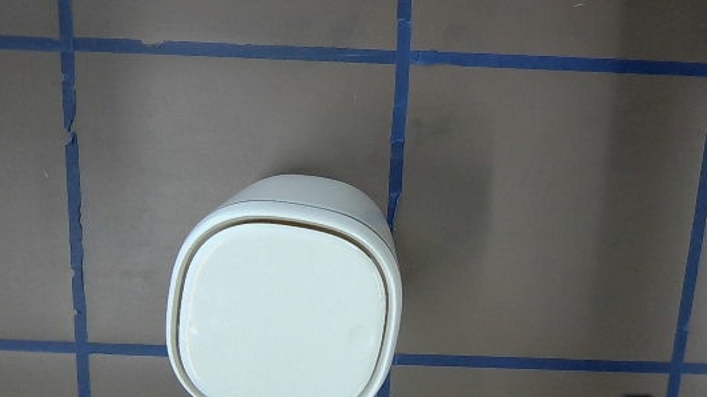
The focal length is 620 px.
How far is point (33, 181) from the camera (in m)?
0.463
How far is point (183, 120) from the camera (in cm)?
45.5
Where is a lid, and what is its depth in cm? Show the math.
Pixel: (281, 312)
Edge pixels: (178, 316), (383, 325)
Apparent size = sqrt((383 - 178)^2 + (325 - 316)^2) = 205 px
Real size ≈ 11.4 cm
Distance = focal length * real size / apparent size = 620 * 11.4 / 205 = 34.5 cm
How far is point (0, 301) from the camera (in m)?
0.483
